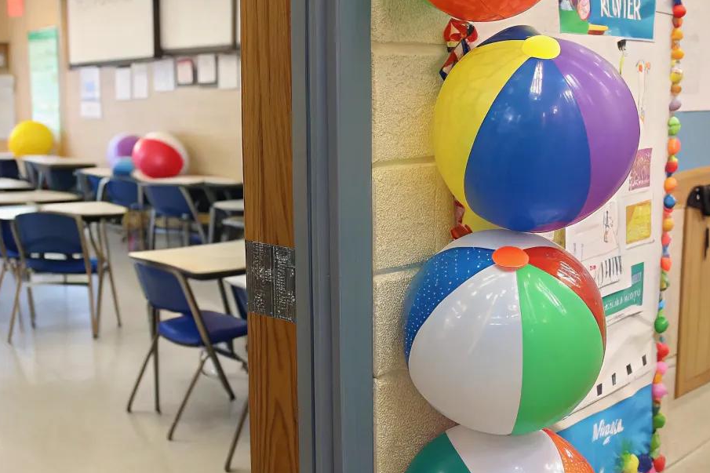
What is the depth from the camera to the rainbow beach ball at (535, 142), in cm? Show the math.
Edge pixels: (433, 129), (639, 129)
True size parallel to the image plane ≈ 27.4 cm
Apparent size = 639 - 433 = 206 px
Focal length ≈ 870 px
Depth = focal length * true size / apparent size = 870 * 27.4 / 206 = 115.7 cm
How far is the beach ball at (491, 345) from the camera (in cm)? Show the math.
Edge pixels: (504, 231), (504, 436)
True size parallel to the image plane ≈ 27.9 cm
Apparent size = 436 - 231 = 205 px
Depth = focal length * true size / apparent size = 870 * 27.9 / 205 = 118.4 cm
